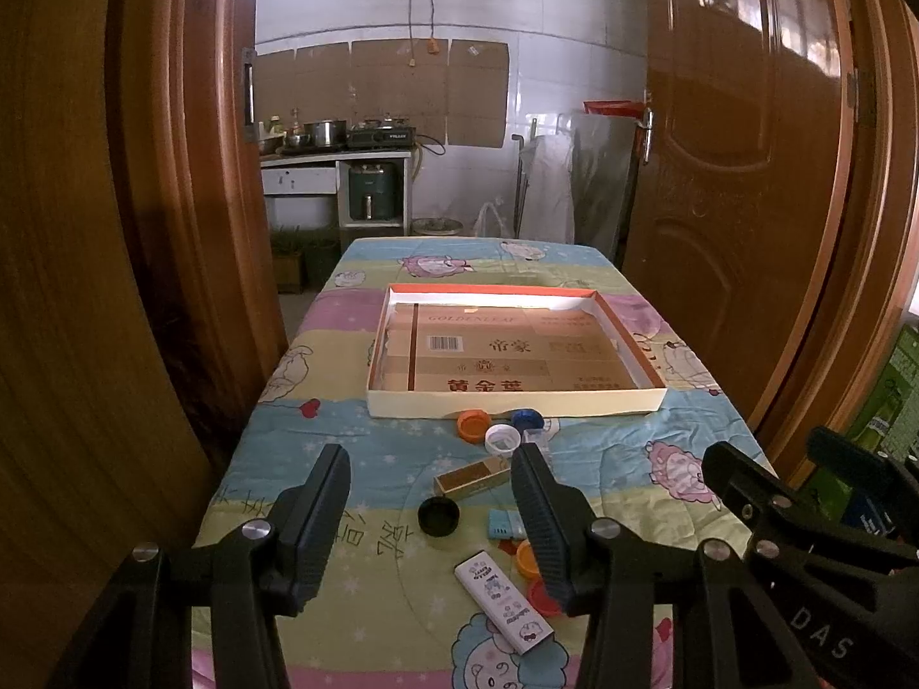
Please determine how far apart the black cap at (x=438, y=516) and the white cap at (x=501, y=438) are.
~9.6 cm
Tell me how far into the scene the wooden door at (x=738, y=159) sits, measured from the camera.
~57.3 cm
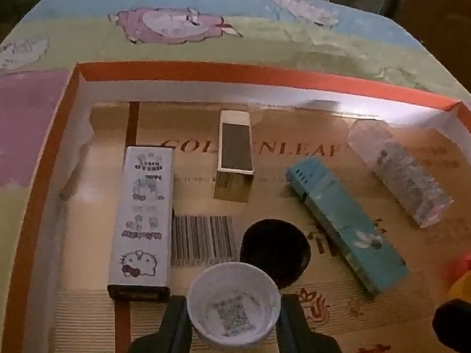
Please determine how far apart the orange-rimmed cardboard tray at (x=257, y=75) and the white cartoon box at (x=144, y=224) are.
~13.1 cm
Tell me how far into the scene the black cap at (x=276, y=251) sits, measured from the camera.
~15.6 cm
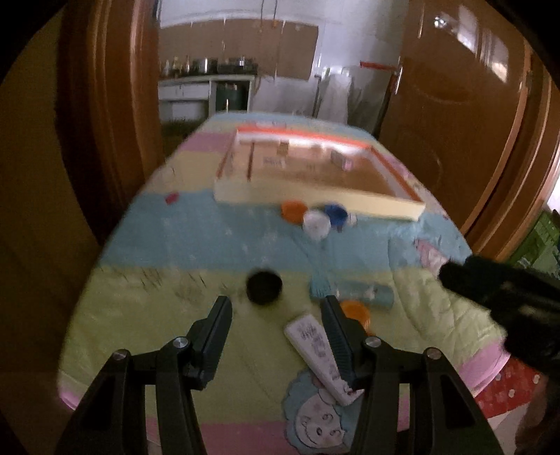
Please determine how far apart the orange cap at (x=355, y=312) and the white flat box at (x=320, y=354) are.
~4.7 cm
Tell me how far into the scene the orange cap at (x=355, y=312) sits, measured from the camera.
~16.1 cm
